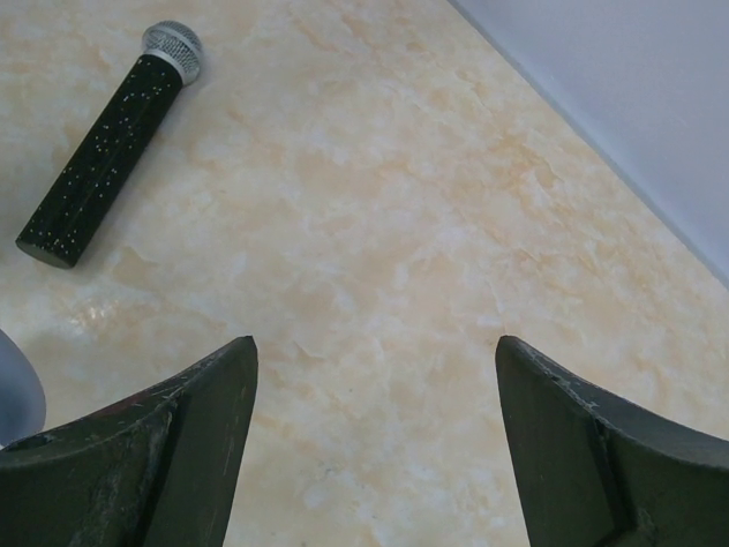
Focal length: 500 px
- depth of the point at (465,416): 16 inches.
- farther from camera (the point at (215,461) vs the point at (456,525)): The point at (456,525).
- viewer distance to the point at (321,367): 15 inches.
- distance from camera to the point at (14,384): 5 inches.
